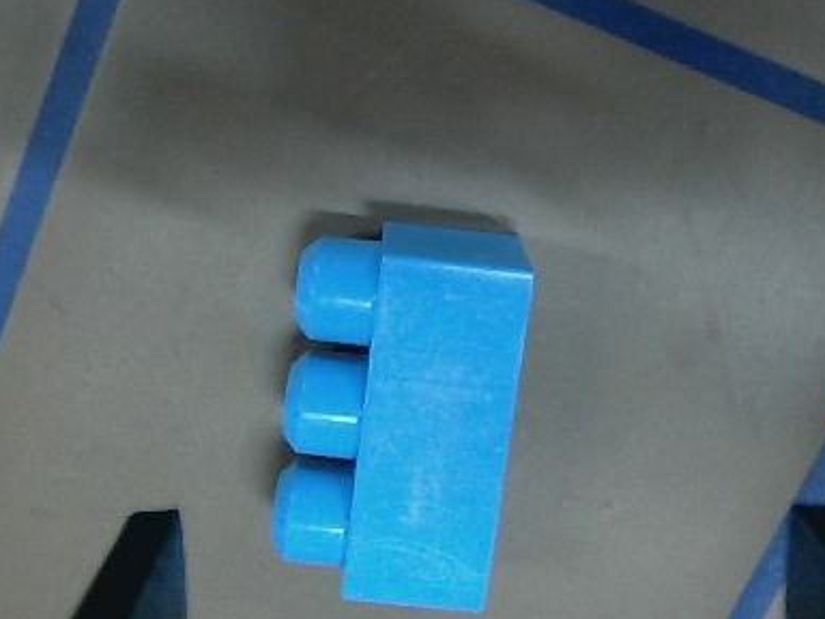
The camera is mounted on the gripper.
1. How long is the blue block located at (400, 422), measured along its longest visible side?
around 9.5 centimetres
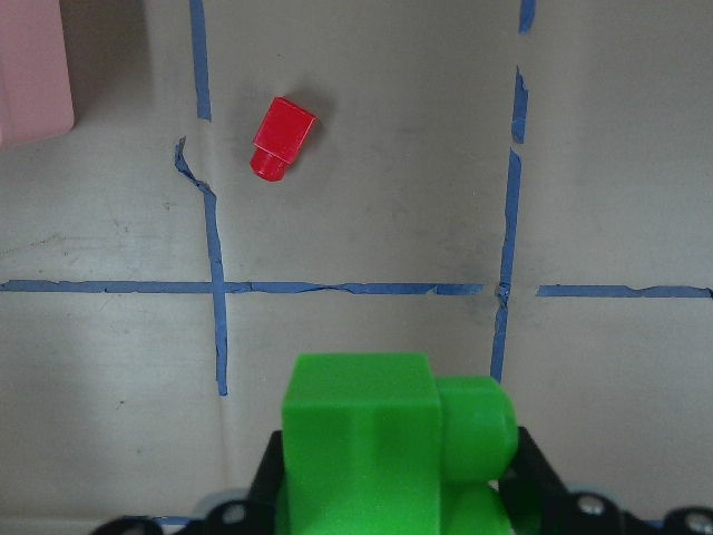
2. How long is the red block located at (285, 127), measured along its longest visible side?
around 5.7 centimetres
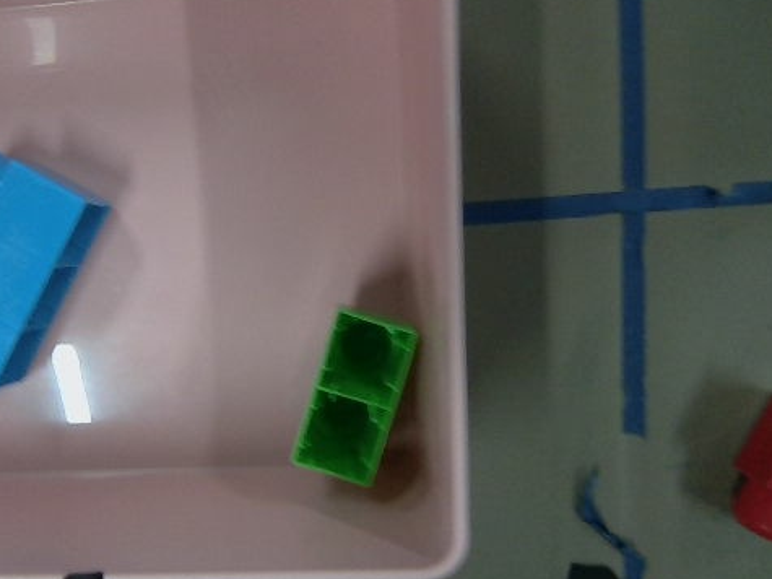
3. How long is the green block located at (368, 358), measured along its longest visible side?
around 6.5 centimetres
